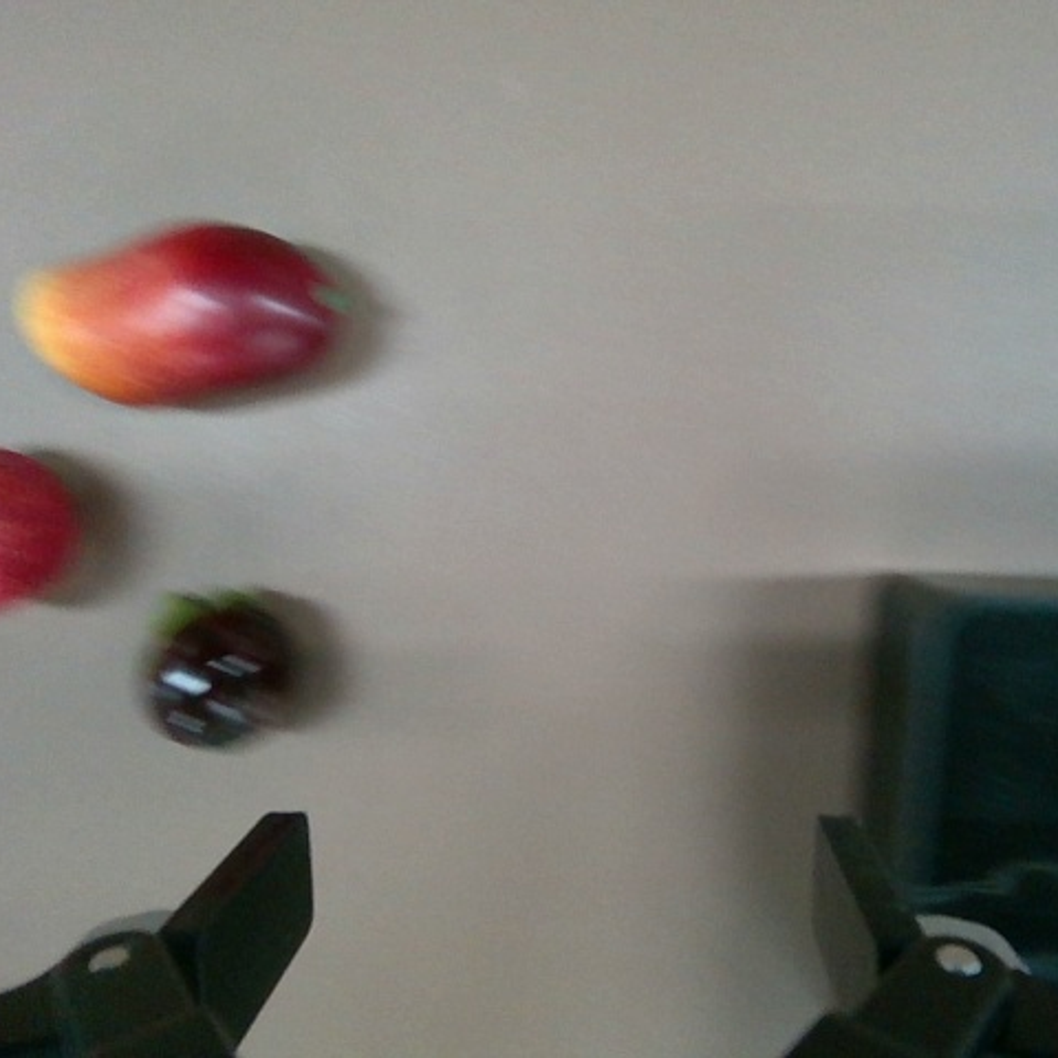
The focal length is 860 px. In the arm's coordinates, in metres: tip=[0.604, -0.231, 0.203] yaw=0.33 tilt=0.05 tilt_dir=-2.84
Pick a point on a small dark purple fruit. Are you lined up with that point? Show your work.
Small dark purple fruit: at (219, 666)
Spot straight below the gripper: (614, 640)
Error right in the picture ≈ -0.152 m
Error up in the picture ≈ 0.001 m
Picture right, in the arm's axes = (cos(yaw), sin(yaw)) = (cos(0.33), sin(0.33)) = (0.946, 0.324)
Picture up, in the arm's axes = (-sin(yaw), cos(yaw)) = (-0.324, 0.946)
Move = error right × picture right + error up × picture up = -0.152 × (0.946, 0.324) + 0.001 × (-0.324, 0.946) = (-0.144, -0.048) m
Target = tip + move = (0.604, -0.231) + (-0.144, -0.048) = (0.460, -0.279) m
Length of the move = √((-0.144)² + (-0.048)²) = 0.152 m
Lined up (within 0.02 m)? 0.152 ≥ 0.02, so no
